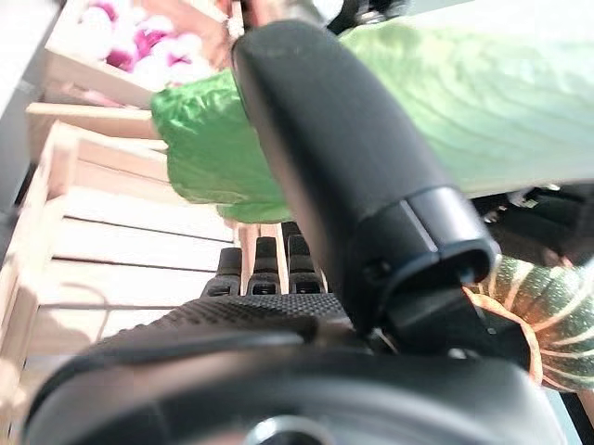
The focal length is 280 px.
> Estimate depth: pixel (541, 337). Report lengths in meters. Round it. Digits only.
0.38
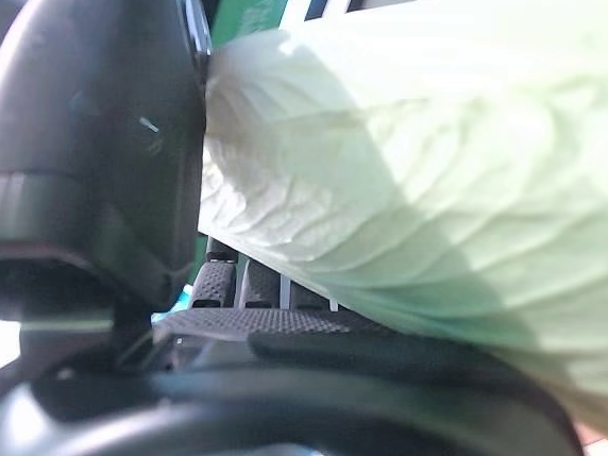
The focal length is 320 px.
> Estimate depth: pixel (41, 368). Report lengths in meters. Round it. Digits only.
0.05
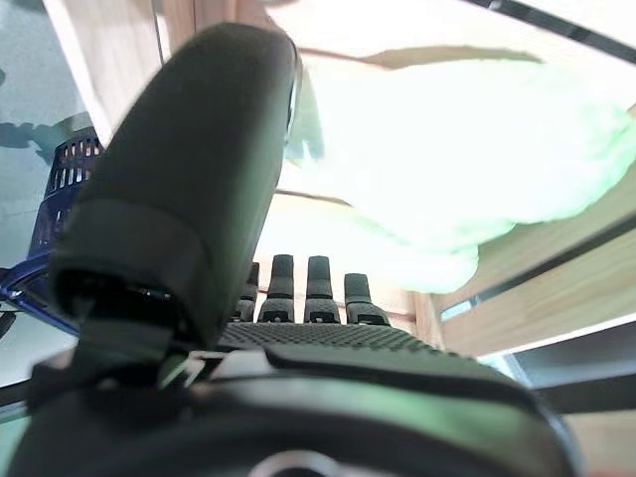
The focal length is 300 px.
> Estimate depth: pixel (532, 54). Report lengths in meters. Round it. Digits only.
0.20
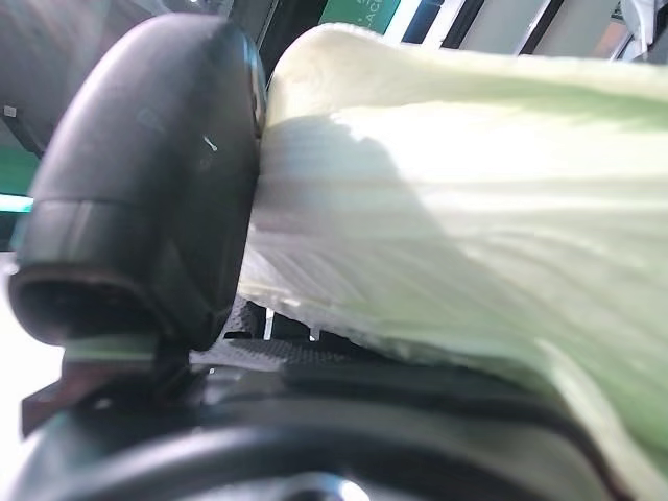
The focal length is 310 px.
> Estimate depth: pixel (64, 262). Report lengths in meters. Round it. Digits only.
0.05
